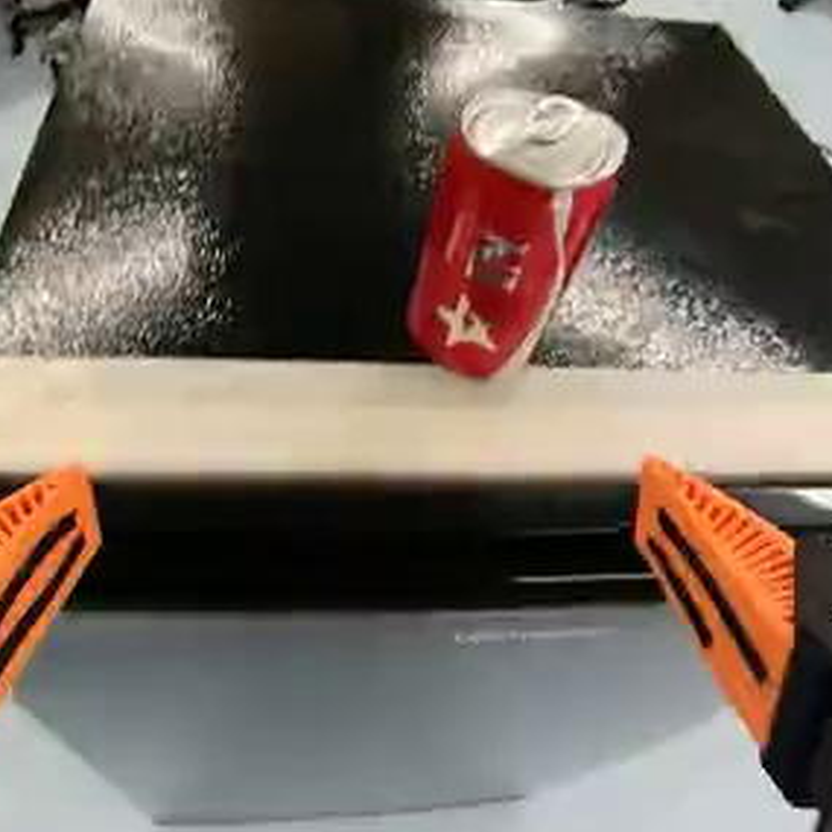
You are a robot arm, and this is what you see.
Question: Judging by the image, how wide do you think the red can is?
1. 233 millimeters 2. 55 millimeters 3. 113 millimeters 4. 26 millimeters
Answer: 2. 55 millimeters

Question: Please tell me how long the red can is.
1. 369 millimeters 2. 110 millimeters 3. 202 millimeters
Answer: 2. 110 millimeters

